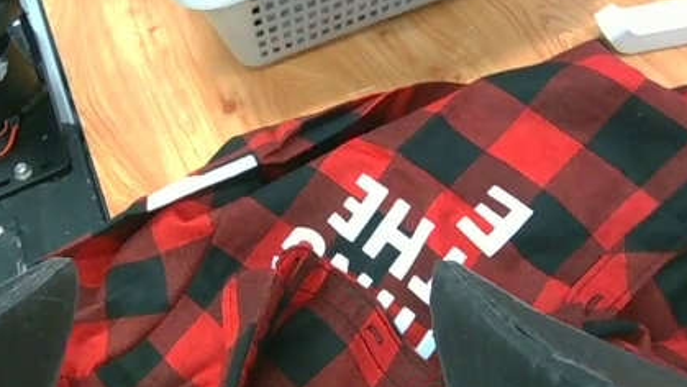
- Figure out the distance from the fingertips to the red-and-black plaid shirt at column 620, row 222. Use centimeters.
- Around 27.3 cm.
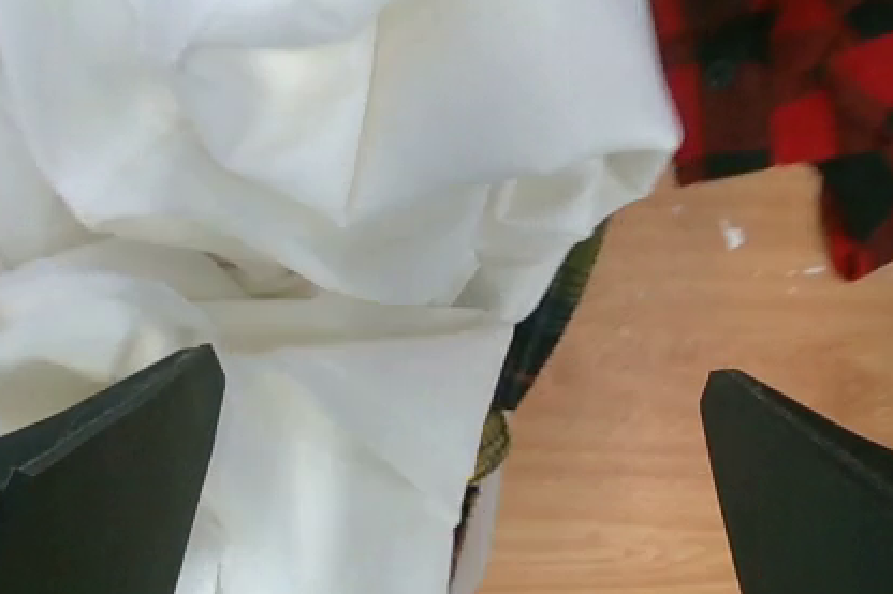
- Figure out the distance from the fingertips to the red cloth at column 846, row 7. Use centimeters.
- Around 20.4 cm.
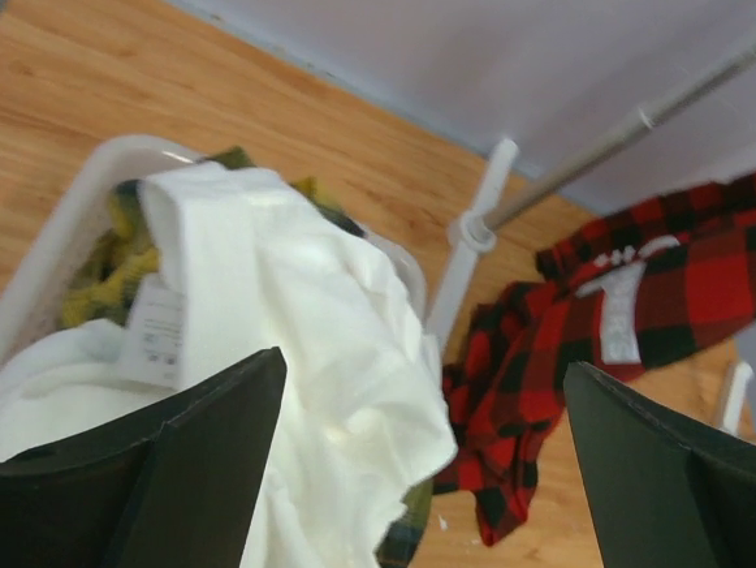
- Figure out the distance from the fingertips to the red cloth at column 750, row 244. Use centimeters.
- Around 24.6 cm.
